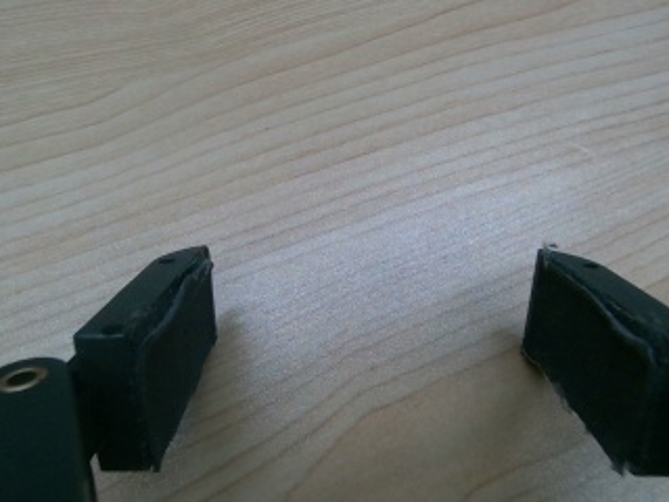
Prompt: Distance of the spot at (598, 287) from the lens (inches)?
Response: About 3 in.

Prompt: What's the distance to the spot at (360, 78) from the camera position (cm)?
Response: Depth: 15 cm.

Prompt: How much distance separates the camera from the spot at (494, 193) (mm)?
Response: Estimated at 133 mm.

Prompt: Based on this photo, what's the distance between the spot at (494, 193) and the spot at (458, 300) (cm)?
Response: ~4 cm

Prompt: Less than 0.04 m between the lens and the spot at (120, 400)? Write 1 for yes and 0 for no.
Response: 0

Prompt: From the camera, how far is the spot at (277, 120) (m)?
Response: I'd estimate 0.14 m.

